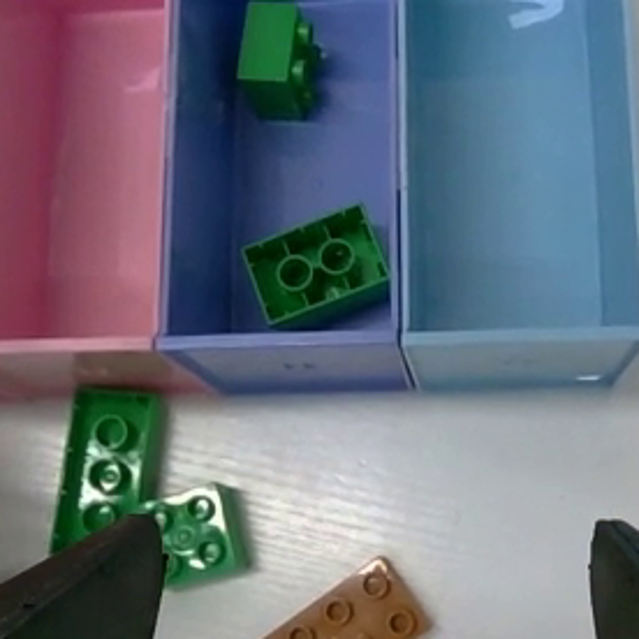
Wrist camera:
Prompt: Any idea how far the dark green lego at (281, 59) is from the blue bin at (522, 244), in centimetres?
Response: 11

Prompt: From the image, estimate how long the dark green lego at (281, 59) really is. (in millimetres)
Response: 43

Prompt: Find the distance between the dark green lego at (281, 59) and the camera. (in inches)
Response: 13

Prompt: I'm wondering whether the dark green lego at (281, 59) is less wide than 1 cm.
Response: no

